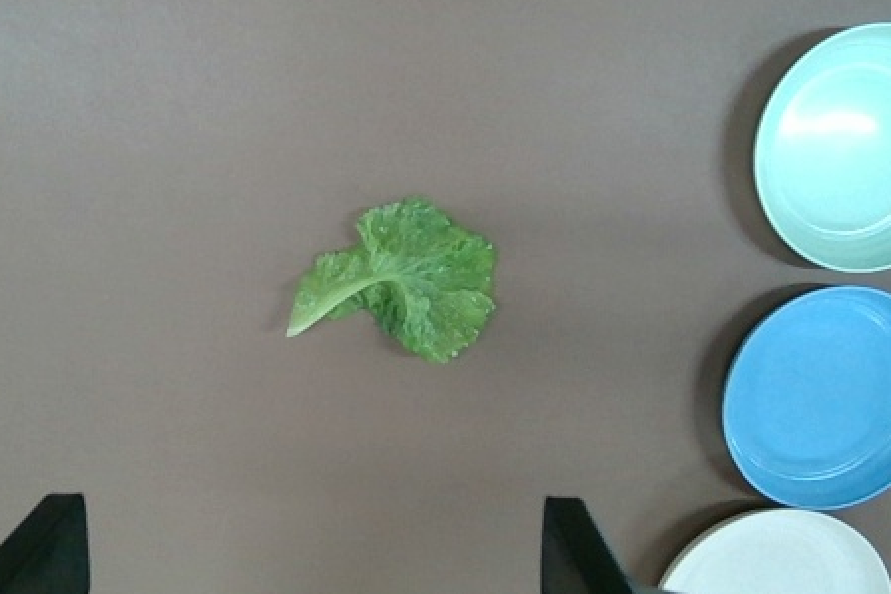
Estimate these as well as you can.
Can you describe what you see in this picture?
A green leaf lies on a plain brownish-grey surface, with light green, blue and white dishes along the right side and two dark gripper fingers at the bottom.
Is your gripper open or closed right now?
My gripper is open, with its two fingers spread apart.
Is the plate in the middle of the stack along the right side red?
No, it's blue.
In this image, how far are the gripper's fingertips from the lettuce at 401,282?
Distance is 43.8 cm.
